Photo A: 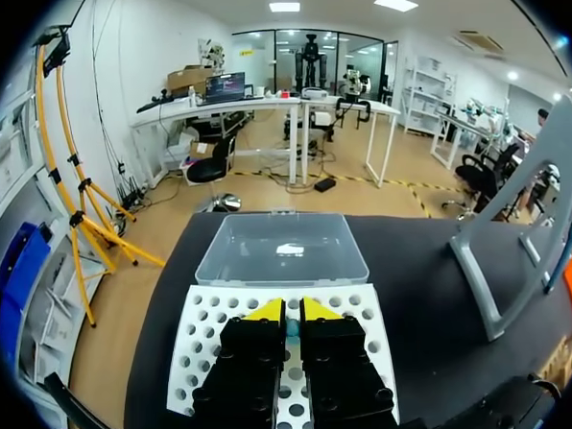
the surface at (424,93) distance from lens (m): 2.91
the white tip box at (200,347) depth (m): 0.10
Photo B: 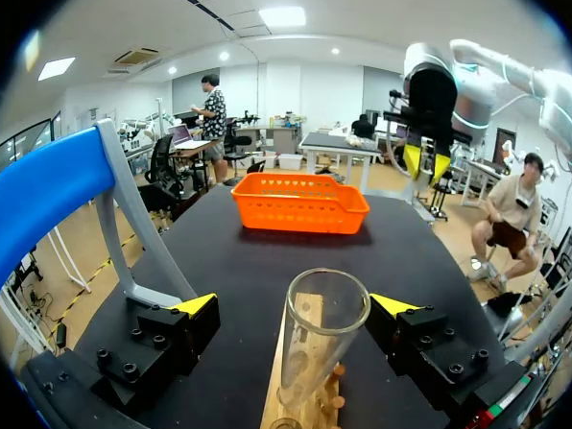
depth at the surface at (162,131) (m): 2.26
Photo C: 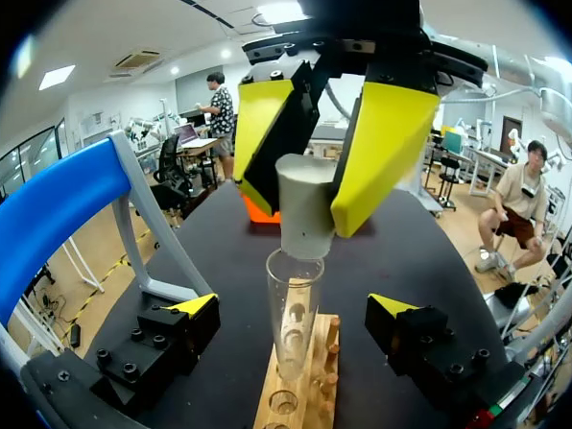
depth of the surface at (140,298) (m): 0.28
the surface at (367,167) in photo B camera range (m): 1.72
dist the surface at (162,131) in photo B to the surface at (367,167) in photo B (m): 2.59
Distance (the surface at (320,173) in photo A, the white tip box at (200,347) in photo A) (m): 1.97
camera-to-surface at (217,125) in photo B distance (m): 2.33
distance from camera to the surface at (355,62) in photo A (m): 4.01
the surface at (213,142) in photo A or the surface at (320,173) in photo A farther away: surface at (213,142) in photo A
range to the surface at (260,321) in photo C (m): 0.26
